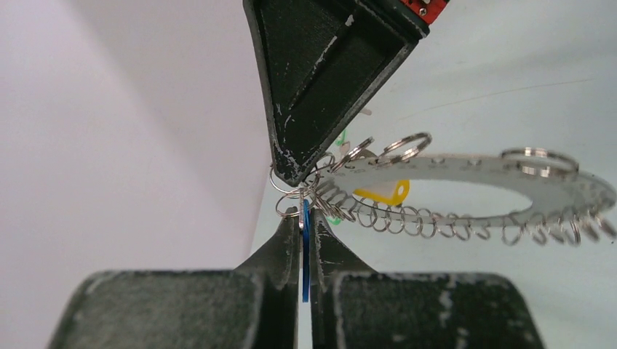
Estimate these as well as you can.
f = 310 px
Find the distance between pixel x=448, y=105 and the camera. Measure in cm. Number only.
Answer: 42.3
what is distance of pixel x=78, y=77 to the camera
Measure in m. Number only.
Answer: 0.548
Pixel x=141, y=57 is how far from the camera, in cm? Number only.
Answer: 60.7
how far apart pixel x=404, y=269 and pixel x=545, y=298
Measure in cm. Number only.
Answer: 15.7
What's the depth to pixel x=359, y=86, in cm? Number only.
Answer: 12.6
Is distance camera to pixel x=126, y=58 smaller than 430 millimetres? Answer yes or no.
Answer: No.
